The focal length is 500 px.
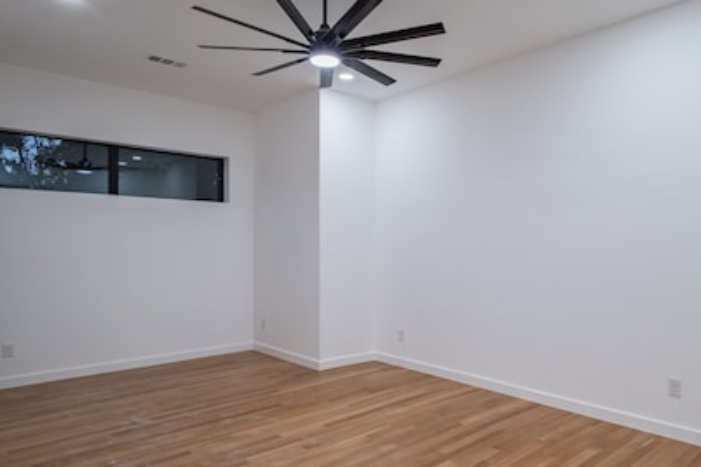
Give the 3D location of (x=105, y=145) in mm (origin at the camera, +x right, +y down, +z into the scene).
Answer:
(-2586, -945, 5922)

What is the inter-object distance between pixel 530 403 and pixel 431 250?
6.06 ft

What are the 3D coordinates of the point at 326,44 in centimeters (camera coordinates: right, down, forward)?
(-12, -115, 314)

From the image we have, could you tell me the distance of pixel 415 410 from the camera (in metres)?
4.03

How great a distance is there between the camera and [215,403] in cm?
447

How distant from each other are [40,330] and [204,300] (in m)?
1.59

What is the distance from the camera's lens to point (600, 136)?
12.0 feet

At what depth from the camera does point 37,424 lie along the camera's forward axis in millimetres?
4157

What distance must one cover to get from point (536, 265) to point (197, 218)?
13.4 feet

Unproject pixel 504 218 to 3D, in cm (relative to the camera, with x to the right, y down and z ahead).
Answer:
(142, -13, 440)

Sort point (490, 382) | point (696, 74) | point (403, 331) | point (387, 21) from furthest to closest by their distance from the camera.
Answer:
point (403, 331)
point (490, 382)
point (387, 21)
point (696, 74)

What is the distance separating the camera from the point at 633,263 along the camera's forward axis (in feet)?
11.2

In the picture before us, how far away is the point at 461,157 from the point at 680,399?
2.84 metres

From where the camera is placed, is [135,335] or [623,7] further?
[135,335]

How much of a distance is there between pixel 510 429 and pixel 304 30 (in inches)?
119

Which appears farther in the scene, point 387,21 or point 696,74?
point 387,21

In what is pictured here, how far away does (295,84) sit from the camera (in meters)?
5.46

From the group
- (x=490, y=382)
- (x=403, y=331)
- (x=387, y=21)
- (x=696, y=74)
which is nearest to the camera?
(x=696, y=74)

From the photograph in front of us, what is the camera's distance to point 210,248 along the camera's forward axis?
6414 mm

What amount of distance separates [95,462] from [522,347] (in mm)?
3222

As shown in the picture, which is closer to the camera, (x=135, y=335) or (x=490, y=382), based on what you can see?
(x=490, y=382)

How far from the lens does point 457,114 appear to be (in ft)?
16.2

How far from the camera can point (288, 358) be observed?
5.97 metres
